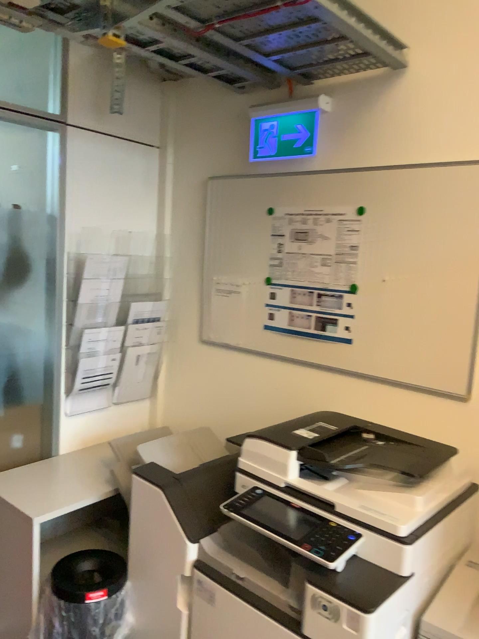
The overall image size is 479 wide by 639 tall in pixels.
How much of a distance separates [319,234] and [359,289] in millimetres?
262

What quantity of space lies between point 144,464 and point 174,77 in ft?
5.62

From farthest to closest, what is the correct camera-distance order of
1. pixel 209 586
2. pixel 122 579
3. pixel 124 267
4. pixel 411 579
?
pixel 124 267, pixel 122 579, pixel 209 586, pixel 411 579

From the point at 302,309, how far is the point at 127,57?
1.25 m

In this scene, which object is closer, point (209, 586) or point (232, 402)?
point (209, 586)

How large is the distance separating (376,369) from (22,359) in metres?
1.44

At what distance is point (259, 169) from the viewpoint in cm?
218

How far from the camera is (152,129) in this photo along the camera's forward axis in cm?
246

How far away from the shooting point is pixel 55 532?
2217 millimetres

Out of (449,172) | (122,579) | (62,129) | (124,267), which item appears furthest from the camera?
(124,267)

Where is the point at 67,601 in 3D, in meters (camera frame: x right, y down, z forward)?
(-0.56, 0.95, 1.75)

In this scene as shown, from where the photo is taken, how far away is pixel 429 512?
146cm

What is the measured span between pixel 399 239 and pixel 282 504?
3.09ft

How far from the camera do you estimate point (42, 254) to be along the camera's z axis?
2.22 meters

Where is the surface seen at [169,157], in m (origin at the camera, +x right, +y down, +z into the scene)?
(-0.33, -0.74, 2.52)

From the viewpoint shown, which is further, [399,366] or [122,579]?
[122,579]

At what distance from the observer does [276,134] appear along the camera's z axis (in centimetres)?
207

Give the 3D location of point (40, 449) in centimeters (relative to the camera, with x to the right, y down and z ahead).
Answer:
(-87, 60, 232)

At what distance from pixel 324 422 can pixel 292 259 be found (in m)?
0.65

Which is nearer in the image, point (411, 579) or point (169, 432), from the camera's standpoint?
point (411, 579)

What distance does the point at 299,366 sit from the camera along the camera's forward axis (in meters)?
2.10

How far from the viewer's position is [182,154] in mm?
2463

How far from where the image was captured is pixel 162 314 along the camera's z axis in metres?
2.58
